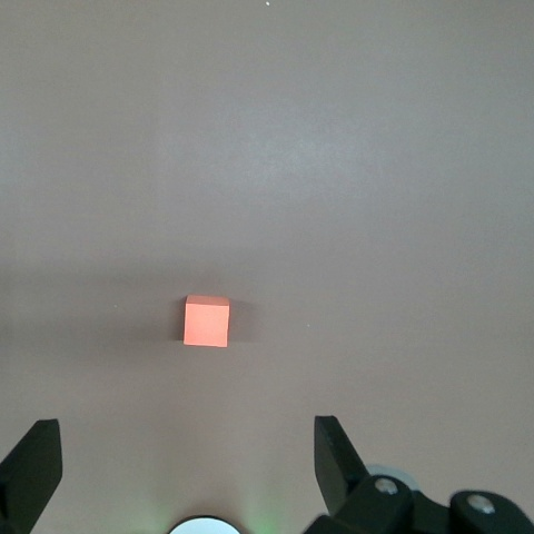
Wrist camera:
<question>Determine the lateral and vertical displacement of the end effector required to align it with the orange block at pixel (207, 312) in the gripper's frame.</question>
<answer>To center the orange block at pixel (207, 312) on the tool axis, the gripper moves 0.3 centimeters to the right and 5.2 centimeters down.</answer>
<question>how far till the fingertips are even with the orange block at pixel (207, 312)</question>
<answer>The fingertips would come level with the orange block at pixel (207, 312) after a forward move of 43.7 centimeters.</answer>
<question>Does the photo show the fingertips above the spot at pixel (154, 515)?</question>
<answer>Yes.</answer>
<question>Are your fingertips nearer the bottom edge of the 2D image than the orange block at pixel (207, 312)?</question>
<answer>Yes.</answer>
